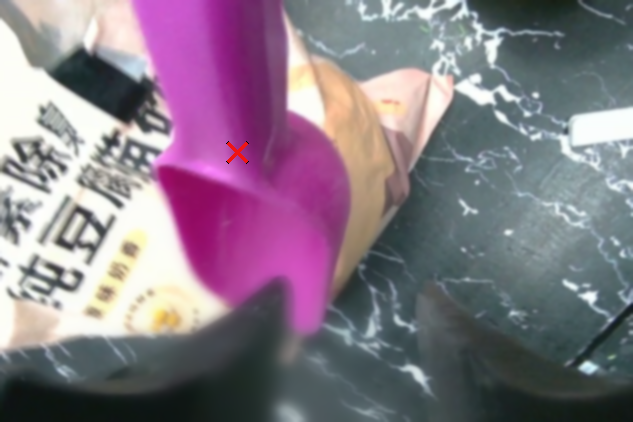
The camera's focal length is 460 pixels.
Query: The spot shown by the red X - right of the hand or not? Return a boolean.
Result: False
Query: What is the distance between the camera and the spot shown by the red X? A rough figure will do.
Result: 10 centimetres
